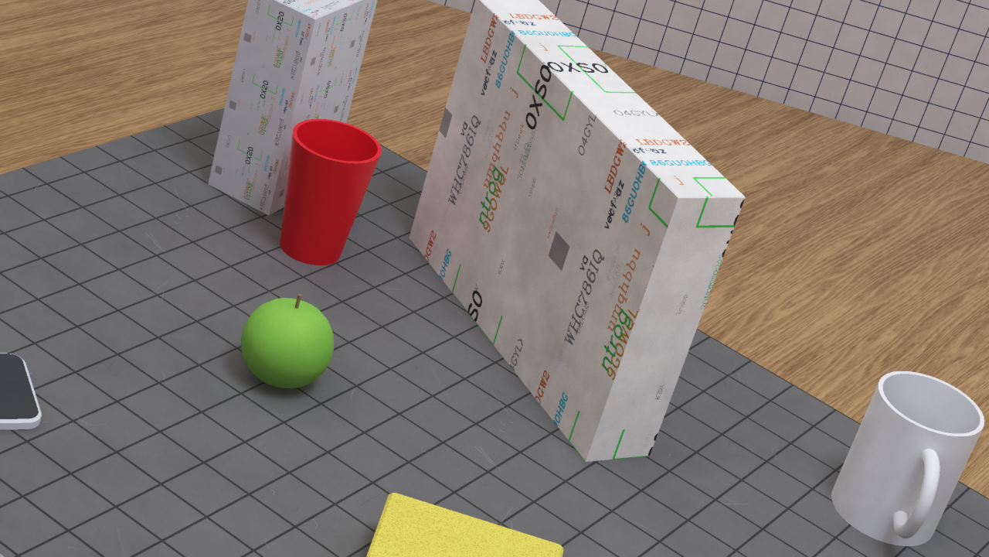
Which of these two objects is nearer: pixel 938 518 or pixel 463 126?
pixel 938 518

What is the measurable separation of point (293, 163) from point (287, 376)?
0.685ft

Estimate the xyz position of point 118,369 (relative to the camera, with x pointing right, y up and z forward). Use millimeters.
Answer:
(-248, -60, 1291)

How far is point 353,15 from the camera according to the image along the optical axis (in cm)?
149.5

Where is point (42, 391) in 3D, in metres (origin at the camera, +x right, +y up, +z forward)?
(-0.289, -0.072, 1.248)

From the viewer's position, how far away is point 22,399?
1.22 m

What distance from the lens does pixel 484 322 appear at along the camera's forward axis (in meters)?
1.45

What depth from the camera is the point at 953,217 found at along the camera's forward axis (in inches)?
141.48

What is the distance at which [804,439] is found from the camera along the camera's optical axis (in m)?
1.45

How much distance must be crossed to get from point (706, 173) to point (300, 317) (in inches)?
11.20

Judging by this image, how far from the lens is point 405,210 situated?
1.59 m

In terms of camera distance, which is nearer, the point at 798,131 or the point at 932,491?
the point at 932,491

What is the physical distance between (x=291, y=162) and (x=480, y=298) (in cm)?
17.2

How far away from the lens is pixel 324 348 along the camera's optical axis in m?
1.30

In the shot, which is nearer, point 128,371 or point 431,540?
point 431,540

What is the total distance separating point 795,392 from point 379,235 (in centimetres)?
34.6

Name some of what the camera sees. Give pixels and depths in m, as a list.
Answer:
- box [572, 226]: 1.348 m

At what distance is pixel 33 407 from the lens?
1217mm
